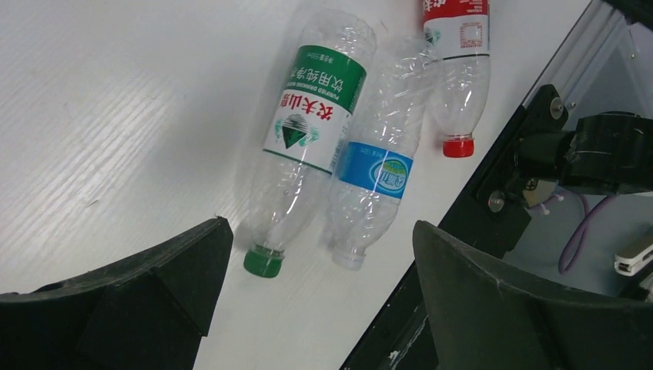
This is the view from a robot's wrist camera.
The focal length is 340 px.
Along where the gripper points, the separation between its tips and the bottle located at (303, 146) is eleven centimetres.
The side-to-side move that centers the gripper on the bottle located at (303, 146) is two centimetres left.
